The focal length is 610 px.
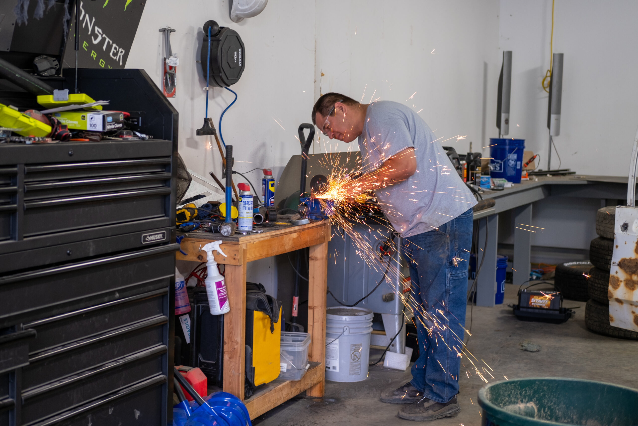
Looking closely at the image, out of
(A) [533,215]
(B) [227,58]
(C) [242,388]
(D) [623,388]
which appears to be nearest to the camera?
(D) [623,388]

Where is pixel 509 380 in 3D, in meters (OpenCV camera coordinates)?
(0.49, 0.43, 1.58)

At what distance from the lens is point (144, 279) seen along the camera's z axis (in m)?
1.78

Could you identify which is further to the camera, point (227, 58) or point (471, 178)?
point (471, 178)

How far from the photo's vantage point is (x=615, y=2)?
5969 mm

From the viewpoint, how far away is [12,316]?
4.71 ft

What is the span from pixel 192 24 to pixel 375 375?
1946mm

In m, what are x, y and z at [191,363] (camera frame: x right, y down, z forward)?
(-0.50, 0.59, 2.40)

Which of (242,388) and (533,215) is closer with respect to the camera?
(242,388)

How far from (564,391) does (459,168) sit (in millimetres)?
3044

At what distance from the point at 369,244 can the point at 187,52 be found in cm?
139

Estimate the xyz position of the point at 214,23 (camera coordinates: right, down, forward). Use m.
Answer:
(-0.46, -0.84, 2.73)

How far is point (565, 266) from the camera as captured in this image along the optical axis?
507 cm

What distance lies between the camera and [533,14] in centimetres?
636

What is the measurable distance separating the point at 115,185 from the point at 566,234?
5.47m

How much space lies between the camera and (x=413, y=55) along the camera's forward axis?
4832mm

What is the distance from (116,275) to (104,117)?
0.43 m

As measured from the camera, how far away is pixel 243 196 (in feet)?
7.59

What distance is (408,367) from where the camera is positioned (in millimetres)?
3340

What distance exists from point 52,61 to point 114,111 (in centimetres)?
34

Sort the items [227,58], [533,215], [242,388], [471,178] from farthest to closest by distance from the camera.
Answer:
[533,215]
[471,178]
[227,58]
[242,388]

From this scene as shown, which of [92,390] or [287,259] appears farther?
[287,259]

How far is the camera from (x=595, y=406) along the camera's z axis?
1.54 metres
